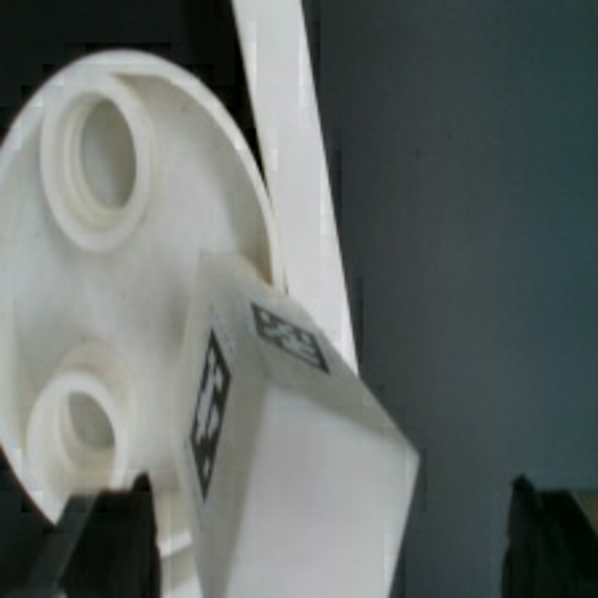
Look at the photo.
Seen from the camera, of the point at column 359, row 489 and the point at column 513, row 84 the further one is the point at column 513, row 84.
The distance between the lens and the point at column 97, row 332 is 161 mm.
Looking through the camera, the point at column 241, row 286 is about 127 mm away.
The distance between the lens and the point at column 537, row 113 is 188 mm.
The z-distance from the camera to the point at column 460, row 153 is 185 mm.
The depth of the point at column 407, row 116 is 178 mm.
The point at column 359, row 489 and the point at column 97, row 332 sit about 116 mm from each other.
